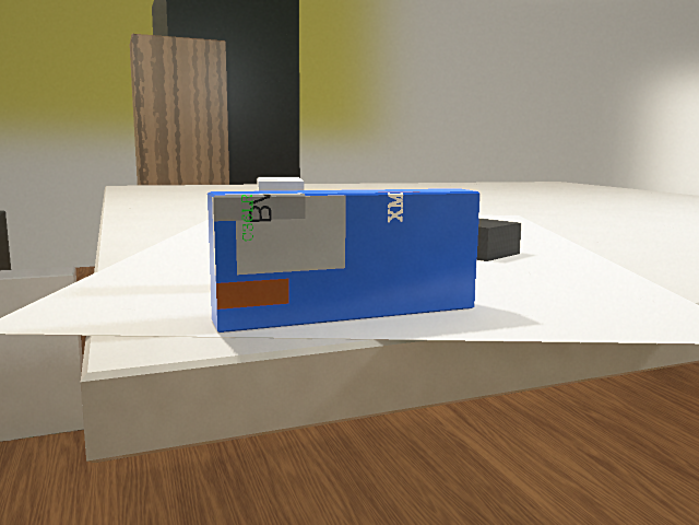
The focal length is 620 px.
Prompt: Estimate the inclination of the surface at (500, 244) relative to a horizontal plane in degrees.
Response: 90

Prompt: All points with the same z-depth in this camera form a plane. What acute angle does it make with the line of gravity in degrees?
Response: 11

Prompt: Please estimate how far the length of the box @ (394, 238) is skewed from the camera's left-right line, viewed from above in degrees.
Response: 20

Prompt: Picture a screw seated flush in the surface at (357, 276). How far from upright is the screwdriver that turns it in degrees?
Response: 90

